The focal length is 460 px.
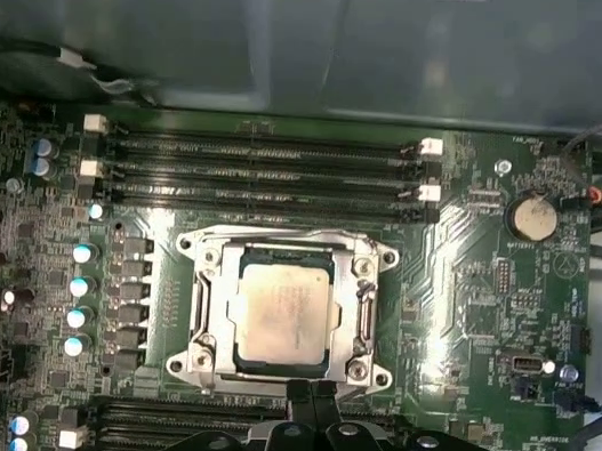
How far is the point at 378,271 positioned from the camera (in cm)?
20.7

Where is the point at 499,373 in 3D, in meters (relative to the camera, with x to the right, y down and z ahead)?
(0.092, 0.069, 0.213)

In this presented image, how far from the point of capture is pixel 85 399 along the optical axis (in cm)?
20.0

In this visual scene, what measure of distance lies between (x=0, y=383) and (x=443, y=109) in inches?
9.15

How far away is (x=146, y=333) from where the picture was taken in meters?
0.204

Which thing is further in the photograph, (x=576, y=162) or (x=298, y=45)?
(x=576, y=162)

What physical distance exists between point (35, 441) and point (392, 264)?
18.0 centimetres

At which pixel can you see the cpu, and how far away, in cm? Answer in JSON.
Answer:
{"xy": [283, 313], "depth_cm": 20.0}

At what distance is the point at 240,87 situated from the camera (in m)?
0.193

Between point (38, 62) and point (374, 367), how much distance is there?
18.8cm

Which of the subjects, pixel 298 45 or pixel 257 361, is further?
pixel 257 361

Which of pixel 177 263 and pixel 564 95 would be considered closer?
pixel 564 95

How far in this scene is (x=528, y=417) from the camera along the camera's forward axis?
213mm

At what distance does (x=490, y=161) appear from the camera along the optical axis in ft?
0.717

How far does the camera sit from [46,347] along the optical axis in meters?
0.200

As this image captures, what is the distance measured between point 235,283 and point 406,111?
10.8 cm

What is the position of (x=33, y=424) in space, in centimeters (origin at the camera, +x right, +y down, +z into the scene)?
(-12.0, 8.9, 19.6)

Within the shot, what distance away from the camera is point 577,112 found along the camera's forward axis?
193mm
